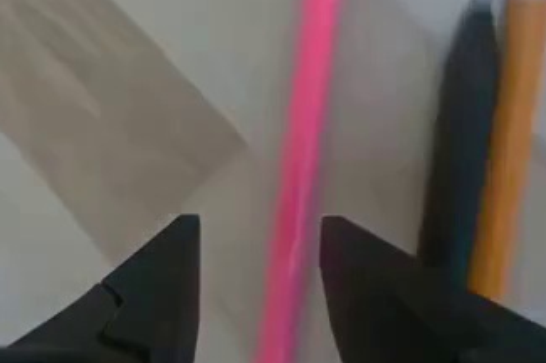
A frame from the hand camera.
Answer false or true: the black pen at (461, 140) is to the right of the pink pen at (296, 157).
true
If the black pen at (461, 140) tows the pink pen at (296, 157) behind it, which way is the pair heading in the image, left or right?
right
